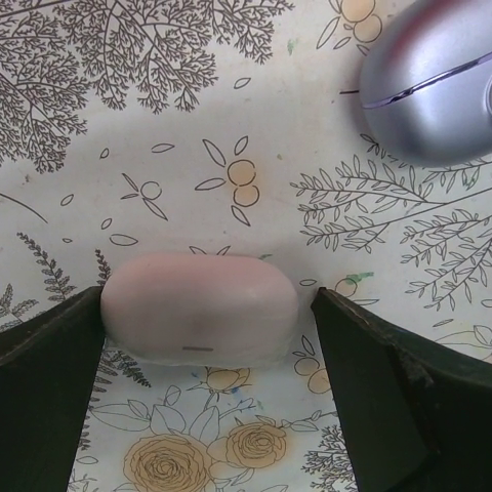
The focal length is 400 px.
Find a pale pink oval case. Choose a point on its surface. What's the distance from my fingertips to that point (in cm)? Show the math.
Where the fingertips would meet: at (211, 298), depth: about 14.9 cm
Pale pink oval case: at (198, 308), depth: about 12.8 cm
Ahead = object depth - fingertip depth = 12.8 - 14.9 = -2.1 cm
Right of the fingertips: about -0.4 cm
Down from the fingertips: about 0.1 cm
Distance = sqrt(ahead^2 + right^2 + down^2) = sqrt((-2.1)^2 + (-0.4)^2 + 0.1^2) = 2.1 cm
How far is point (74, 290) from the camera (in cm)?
15.1
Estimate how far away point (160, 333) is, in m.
0.13
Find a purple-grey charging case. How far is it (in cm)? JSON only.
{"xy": [464, 87], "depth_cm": 10.2}
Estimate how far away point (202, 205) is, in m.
0.14
